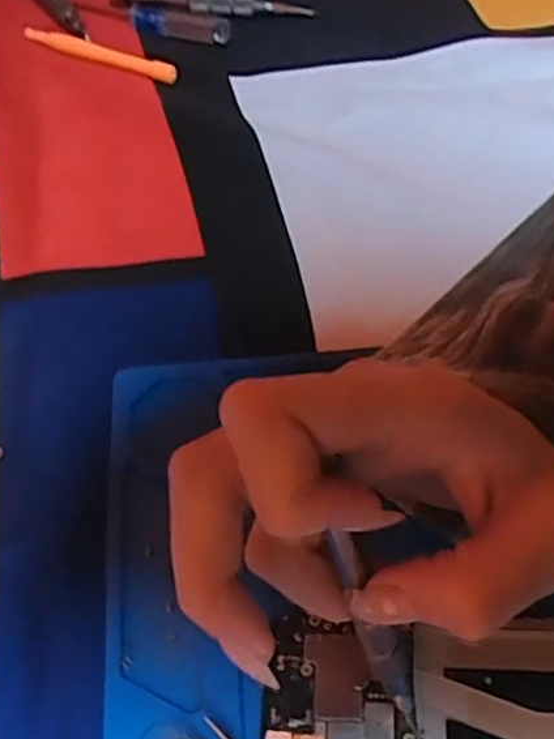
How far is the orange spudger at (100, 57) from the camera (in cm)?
36.6
